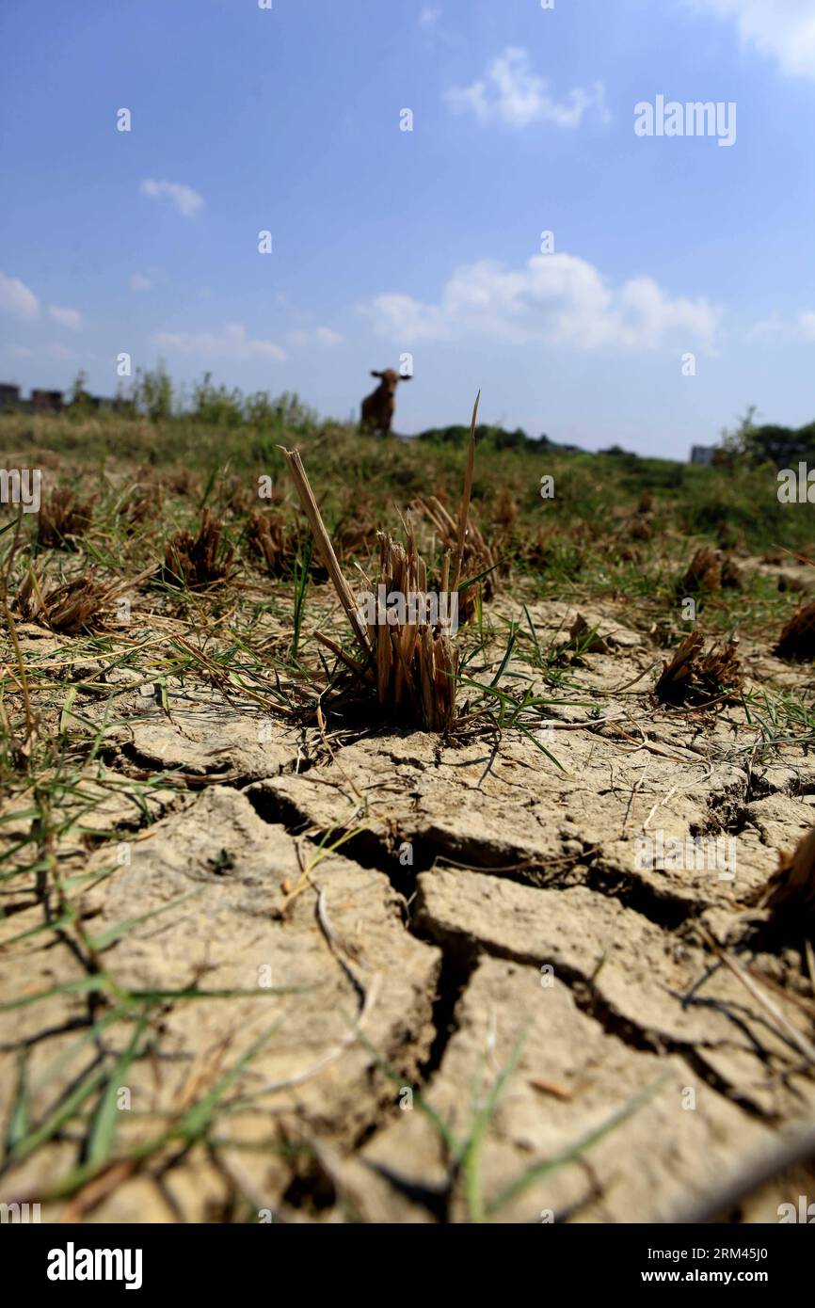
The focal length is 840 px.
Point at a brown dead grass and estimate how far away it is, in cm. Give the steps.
Pixel: (698, 673)
Opposite edges: (654, 687), (738, 660)
Size in the image = sqrt((738 - 654)^2 + (687 - 660)^2) = 88 px
True size: about 9.7 cm
Depth = focal length * true size / size in the image = 840 * 9.7 / 88 = 92.6 cm
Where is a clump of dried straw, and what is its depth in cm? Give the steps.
Pixel: (398, 632)
Opposite edges: (295, 452), (424, 728)
Size in the image = sqrt((424 - 295)^2 + (728 - 452)^2) = 305 px
True size: about 27.3 cm
Depth = focal length * true size / size in the image = 840 * 27.3 / 305 = 75.2 cm
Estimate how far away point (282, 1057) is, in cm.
43.9
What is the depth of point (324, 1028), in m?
0.458
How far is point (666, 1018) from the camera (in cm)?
48.5
